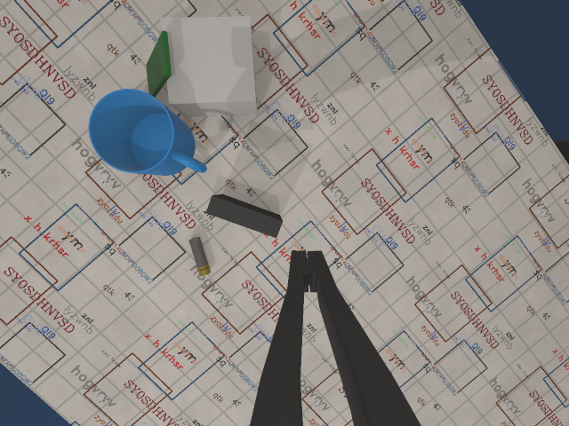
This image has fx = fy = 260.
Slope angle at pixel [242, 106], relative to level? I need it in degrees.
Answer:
90 deg.
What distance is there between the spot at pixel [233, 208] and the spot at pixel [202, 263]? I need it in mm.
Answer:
104 mm.
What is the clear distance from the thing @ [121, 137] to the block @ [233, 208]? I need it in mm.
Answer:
29 mm.
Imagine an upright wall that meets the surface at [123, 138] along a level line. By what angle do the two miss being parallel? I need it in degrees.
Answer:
1 deg.
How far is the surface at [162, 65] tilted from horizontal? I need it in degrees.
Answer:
54 deg.
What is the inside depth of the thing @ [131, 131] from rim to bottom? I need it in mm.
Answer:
73 mm.
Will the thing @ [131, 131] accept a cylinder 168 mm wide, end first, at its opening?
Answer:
No.
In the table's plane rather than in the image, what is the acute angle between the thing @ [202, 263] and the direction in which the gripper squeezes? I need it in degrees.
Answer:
75 deg.
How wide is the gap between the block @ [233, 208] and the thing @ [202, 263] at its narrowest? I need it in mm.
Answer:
44 mm.
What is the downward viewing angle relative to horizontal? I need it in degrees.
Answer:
83 deg.
